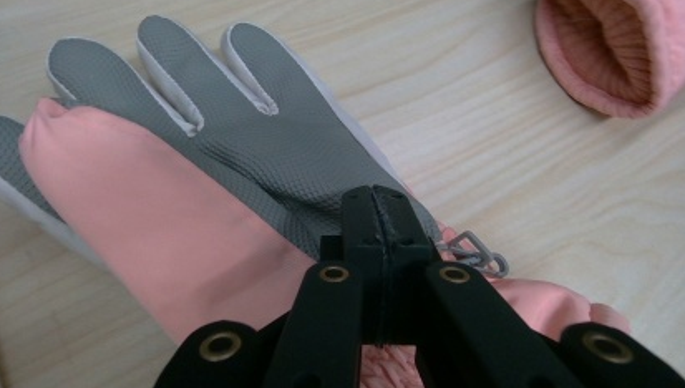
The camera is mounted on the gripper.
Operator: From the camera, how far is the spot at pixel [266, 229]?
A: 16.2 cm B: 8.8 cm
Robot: B: 8.8 cm
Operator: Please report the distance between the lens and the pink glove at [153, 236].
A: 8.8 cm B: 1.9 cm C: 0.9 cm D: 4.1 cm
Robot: A: 8.8 cm
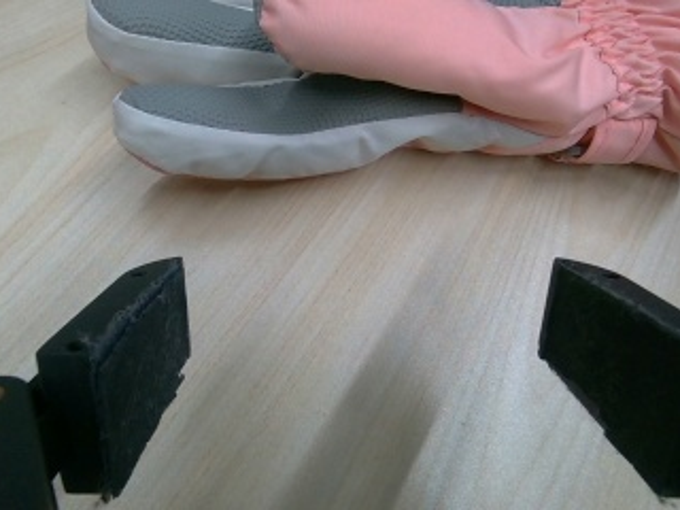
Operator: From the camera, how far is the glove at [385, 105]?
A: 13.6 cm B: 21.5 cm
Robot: A: 13.6 cm
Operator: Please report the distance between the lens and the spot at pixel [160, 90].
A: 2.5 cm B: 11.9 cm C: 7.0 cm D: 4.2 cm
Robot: B: 11.9 cm
